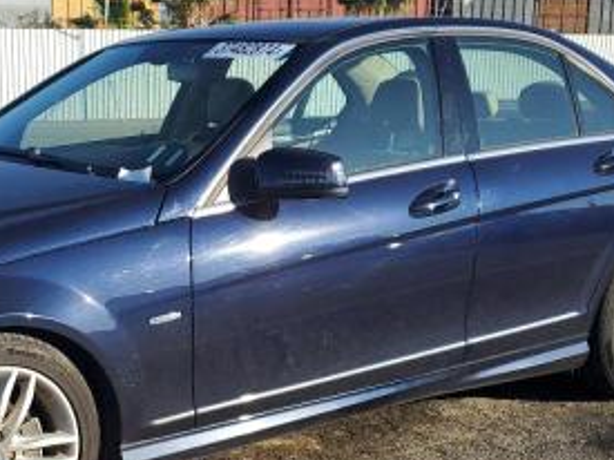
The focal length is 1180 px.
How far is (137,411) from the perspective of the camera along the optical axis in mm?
3570

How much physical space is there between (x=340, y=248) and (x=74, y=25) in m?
36.5

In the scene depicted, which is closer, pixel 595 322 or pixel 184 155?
pixel 184 155

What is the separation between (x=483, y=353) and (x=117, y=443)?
1.63 meters

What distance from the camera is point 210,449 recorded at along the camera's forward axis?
149 inches

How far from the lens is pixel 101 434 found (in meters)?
3.60

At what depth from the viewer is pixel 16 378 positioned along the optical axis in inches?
130

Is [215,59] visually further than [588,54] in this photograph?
No

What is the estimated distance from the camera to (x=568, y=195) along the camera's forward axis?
487cm

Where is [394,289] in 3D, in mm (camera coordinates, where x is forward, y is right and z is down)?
(4191, 299, 208)

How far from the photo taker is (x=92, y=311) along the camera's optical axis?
3427 mm

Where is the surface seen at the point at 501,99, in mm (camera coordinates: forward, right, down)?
(4897, 762, -514)

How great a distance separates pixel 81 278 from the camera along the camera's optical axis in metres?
3.42

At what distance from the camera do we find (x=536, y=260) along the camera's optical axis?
4728 millimetres

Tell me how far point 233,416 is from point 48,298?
32.2 inches

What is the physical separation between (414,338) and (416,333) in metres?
0.02

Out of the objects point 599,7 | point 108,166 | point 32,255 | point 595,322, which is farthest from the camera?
point 599,7

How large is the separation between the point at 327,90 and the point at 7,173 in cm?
117

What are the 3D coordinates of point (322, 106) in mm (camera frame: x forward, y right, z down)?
(4329, 51, -442)

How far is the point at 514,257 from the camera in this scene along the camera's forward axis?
463 cm

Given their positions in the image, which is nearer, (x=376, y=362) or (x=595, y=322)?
(x=376, y=362)

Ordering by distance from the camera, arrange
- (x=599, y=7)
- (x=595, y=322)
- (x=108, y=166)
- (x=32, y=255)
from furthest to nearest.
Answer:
(x=599, y=7) > (x=595, y=322) > (x=108, y=166) > (x=32, y=255)

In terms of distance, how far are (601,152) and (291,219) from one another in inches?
69.0
